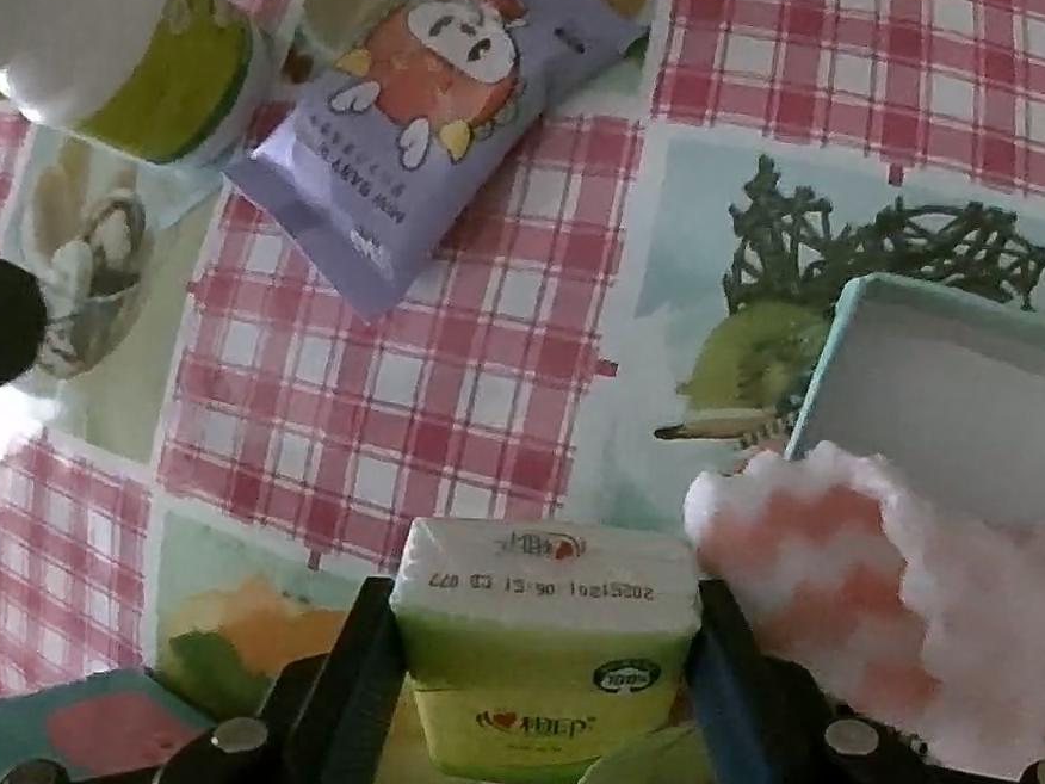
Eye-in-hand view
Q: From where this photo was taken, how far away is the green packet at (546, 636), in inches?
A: about 4.0 inches
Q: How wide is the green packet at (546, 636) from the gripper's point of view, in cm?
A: about 4.2 centimeters
